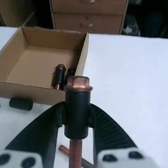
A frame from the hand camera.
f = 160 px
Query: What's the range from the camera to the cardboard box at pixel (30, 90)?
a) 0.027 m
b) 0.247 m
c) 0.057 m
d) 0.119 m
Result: b) 0.247 m
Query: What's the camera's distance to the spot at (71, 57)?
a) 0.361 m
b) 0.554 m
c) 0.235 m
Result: a) 0.361 m
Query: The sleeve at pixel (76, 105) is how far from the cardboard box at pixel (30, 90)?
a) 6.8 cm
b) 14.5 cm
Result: b) 14.5 cm
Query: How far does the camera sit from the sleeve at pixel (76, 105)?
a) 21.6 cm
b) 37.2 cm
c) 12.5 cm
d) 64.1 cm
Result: c) 12.5 cm
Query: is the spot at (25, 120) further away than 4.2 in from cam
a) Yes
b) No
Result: a) Yes
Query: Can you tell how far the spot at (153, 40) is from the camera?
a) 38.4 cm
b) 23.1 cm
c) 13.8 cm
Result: a) 38.4 cm
